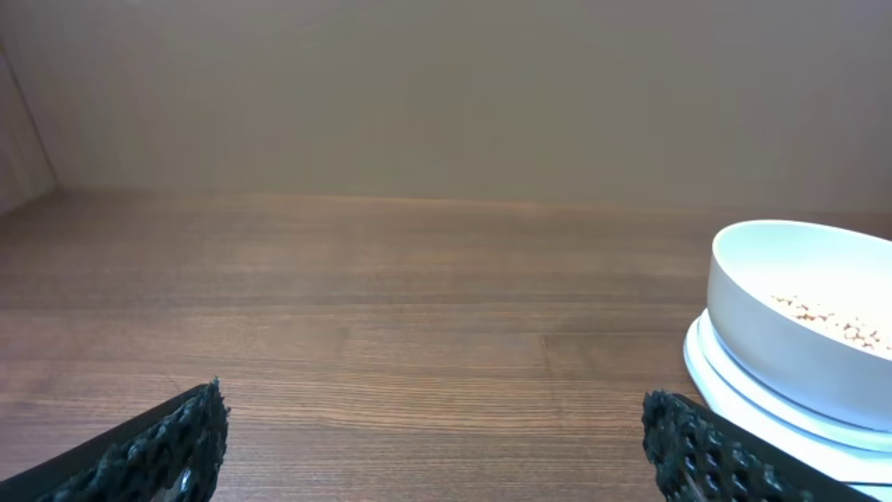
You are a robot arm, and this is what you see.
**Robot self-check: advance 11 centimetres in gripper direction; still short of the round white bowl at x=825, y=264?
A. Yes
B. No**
A. Yes

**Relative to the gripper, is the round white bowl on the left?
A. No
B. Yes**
A. No

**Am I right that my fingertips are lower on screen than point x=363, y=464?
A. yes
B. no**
B. no

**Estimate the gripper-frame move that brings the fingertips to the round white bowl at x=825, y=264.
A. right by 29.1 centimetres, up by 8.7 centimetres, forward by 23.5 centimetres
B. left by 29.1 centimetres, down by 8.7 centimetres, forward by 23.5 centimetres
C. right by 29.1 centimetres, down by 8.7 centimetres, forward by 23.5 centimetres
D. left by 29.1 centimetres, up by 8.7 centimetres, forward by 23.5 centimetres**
C. right by 29.1 centimetres, down by 8.7 centimetres, forward by 23.5 centimetres

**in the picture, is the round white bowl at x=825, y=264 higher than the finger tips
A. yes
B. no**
A. yes

